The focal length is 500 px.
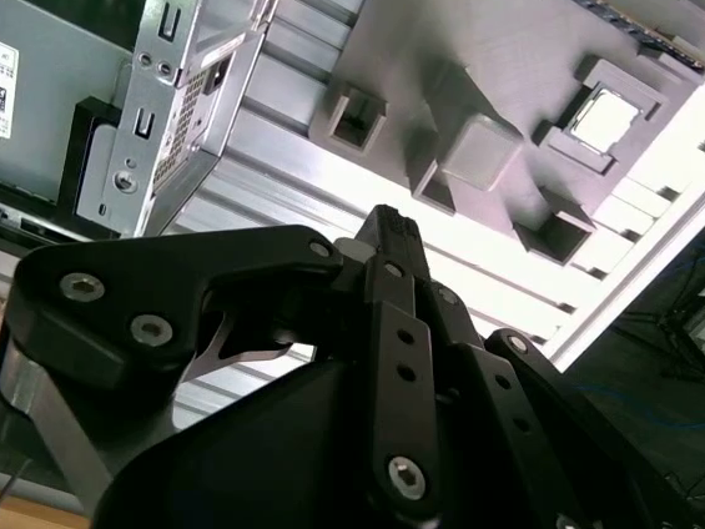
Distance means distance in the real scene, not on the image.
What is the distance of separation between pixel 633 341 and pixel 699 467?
0.766 metres

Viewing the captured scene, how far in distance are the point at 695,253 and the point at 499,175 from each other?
4.578 feet

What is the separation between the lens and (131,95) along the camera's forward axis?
6.89 inches

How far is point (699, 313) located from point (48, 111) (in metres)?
1.515

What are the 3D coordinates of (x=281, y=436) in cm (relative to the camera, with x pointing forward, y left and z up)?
(7.0, 1.0, -2.5)

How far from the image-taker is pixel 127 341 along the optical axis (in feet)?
0.232

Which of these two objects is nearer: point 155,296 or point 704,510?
point 155,296

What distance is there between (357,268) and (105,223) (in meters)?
0.130

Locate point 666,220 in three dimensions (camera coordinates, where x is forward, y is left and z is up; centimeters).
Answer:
(37.7, -24.2, 3.4)

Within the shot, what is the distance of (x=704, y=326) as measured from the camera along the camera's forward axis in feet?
4.252

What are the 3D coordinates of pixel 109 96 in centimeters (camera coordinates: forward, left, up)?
(18.8, 9.3, 6.4)

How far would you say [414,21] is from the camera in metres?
0.308

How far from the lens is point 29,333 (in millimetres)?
71

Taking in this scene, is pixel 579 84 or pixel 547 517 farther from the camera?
pixel 579 84

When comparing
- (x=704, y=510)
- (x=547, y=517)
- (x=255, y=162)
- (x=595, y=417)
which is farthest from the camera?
(x=704, y=510)

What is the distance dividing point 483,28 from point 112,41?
0.222m

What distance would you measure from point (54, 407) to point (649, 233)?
420 mm

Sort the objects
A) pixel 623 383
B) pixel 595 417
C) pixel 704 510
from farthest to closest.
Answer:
pixel 704 510 → pixel 623 383 → pixel 595 417

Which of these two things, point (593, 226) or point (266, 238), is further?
point (593, 226)

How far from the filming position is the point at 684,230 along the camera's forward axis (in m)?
0.381

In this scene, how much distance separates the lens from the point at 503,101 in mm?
330

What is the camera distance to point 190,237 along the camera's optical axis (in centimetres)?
9.9

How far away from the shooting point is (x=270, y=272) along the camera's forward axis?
102mm
